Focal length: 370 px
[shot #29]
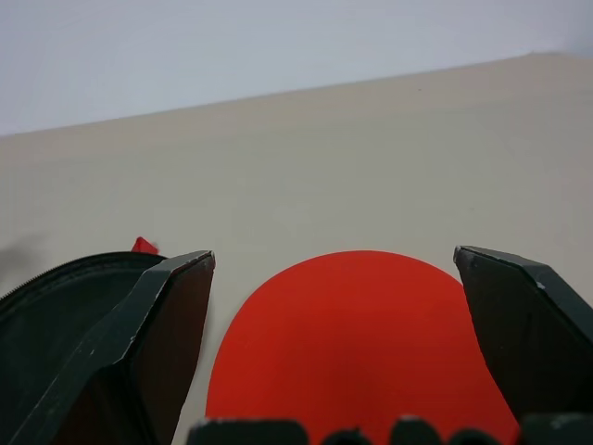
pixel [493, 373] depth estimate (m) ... 0.082
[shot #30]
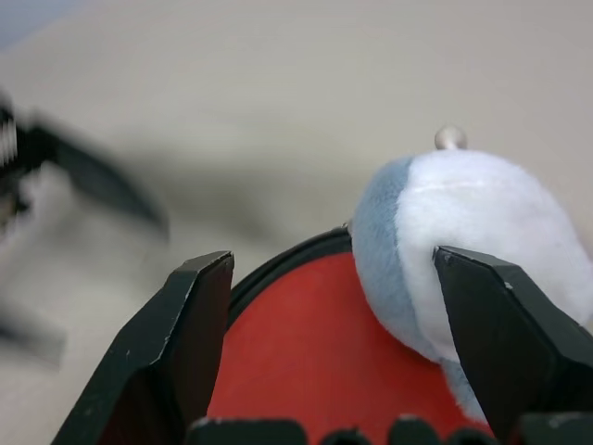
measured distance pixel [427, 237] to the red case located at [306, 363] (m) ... 0.092
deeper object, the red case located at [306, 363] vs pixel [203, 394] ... red case located at [306, 363]
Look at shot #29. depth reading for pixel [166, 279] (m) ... 0.073
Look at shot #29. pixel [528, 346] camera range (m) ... 0.070
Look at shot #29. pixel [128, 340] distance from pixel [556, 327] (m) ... 0.073
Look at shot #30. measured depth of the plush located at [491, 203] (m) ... 0.108
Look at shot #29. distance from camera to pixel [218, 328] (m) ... 0.219
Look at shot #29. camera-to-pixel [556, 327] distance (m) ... 0.064
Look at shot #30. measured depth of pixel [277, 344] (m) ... 0.173
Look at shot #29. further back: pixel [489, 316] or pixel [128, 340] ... pixel [489, 316]
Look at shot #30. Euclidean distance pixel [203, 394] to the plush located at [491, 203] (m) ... 0.094
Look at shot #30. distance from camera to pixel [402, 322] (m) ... 0.119
